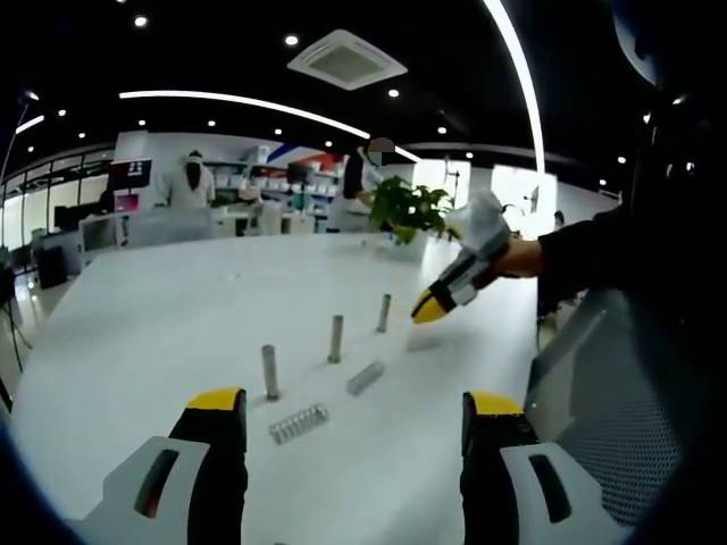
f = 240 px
3D distance between point (433, 292) and point (182, 244)	106 centimeters.
nearest pick (point (552, 371), point (262, 176))	Point (552, 371).
depth reading for point (433, 292)	34 centimeters.
measured depth of point (418, 468)	14 centimeters.
point (182, 244) distance from lens	86 centimeters.
point (222, 223) camera distance	244 centimeters.
viewer distance to point (495, 253)	27 centimeters.
